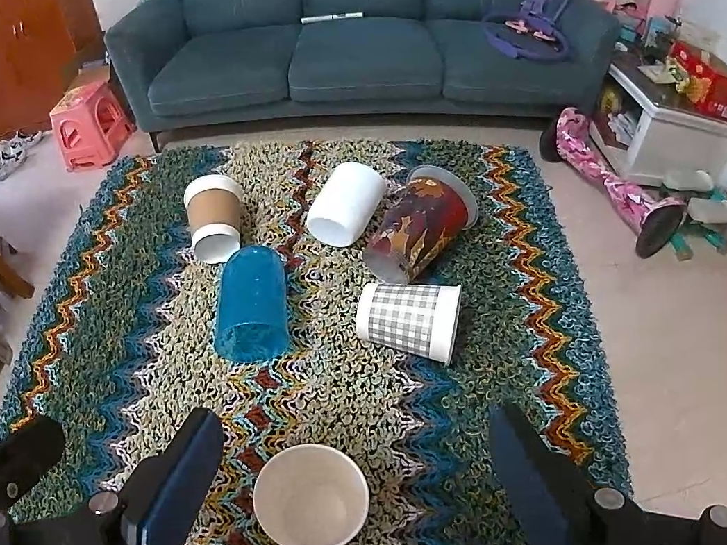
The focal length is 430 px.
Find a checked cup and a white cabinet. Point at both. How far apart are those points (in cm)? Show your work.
Checked cup: pixel (409, 323), depth: about 34.3 cm
White cabinet: pixel (678, 135), depth: about 119.7 cm
Offset in the image plane: about 132.9 cm
Depth offset = 119.7 - 34.3 = 85.4 cm
Distance = sqrt(offset in the image plane^2 + depth offset^2) = sqrt(132.9^2 + 85.4^2) = 158.0 cm
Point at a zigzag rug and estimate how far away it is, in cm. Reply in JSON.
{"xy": [88, 309], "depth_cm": 42.3}
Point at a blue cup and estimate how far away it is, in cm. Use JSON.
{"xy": [251, 305], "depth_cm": 35.1}
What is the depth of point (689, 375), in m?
1.00
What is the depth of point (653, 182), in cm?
135.5
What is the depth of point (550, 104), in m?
1.39
